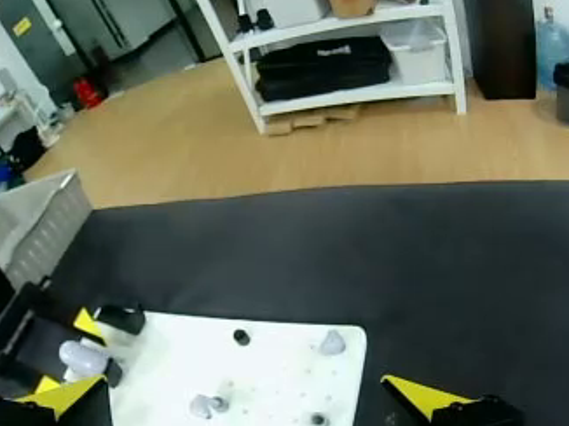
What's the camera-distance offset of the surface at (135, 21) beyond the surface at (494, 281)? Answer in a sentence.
The gap is 3.22 meters.
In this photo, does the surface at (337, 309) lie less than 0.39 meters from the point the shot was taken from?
Yes
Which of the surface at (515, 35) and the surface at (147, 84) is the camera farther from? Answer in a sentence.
The farther one is the surface at (147, 84).
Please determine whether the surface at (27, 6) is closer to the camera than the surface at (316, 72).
No
